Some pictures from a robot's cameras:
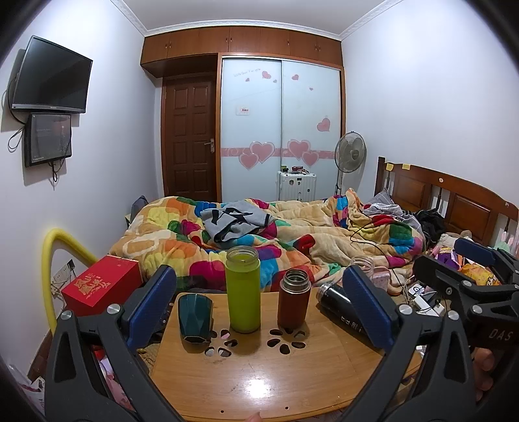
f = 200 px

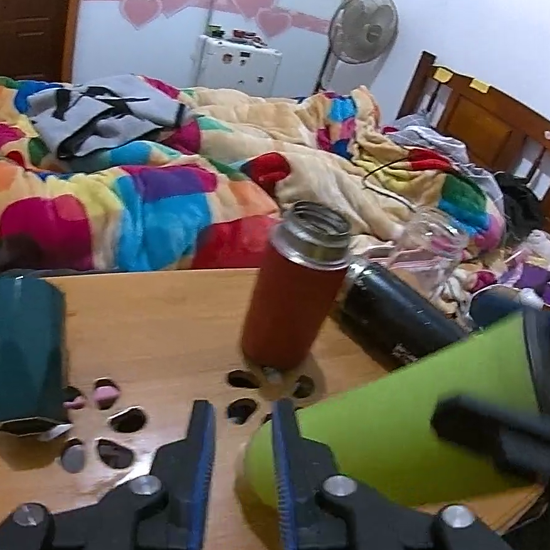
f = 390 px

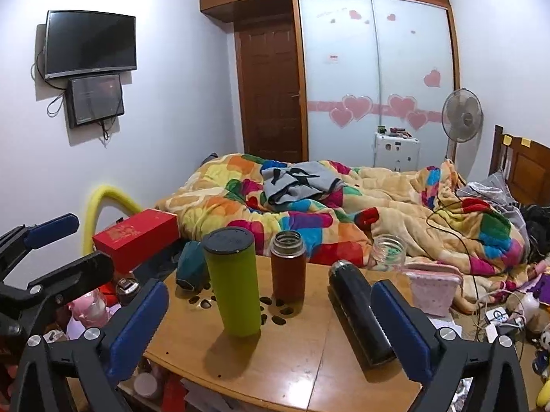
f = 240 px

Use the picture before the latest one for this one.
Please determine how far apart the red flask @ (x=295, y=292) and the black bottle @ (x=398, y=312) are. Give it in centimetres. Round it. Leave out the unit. 13
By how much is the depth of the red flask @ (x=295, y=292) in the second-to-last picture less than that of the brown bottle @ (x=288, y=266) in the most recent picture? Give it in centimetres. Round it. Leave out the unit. 13
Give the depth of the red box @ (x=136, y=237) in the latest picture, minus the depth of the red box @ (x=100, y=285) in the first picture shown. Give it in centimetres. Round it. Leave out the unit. 24
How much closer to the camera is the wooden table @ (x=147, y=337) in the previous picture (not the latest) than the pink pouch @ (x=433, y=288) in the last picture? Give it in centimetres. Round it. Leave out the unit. 19
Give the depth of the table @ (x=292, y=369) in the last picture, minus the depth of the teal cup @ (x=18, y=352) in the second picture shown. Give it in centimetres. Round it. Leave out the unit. 10
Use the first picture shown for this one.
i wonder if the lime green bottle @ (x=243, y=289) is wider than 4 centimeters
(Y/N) Y
